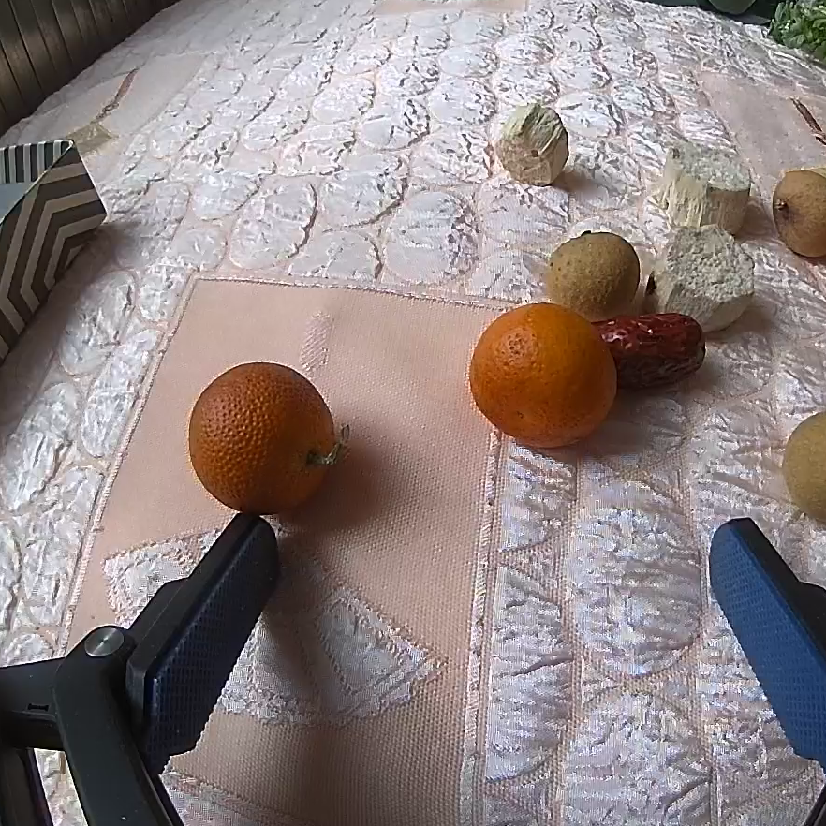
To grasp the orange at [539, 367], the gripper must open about 3 centimetres.
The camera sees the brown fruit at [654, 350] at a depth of 13 centimetres.
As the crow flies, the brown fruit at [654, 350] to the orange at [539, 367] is 3 centimetres.
